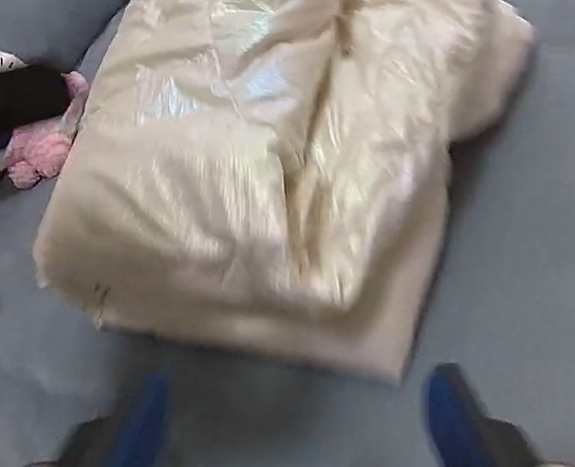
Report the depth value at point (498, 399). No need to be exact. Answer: 24 cm
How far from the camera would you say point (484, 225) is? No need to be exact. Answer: 30 cm
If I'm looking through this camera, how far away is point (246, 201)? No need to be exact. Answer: 24 cm
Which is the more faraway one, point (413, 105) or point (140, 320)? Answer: Point (140, 320)
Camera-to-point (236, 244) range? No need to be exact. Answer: 24 cm
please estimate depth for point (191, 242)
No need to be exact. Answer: 26 cm
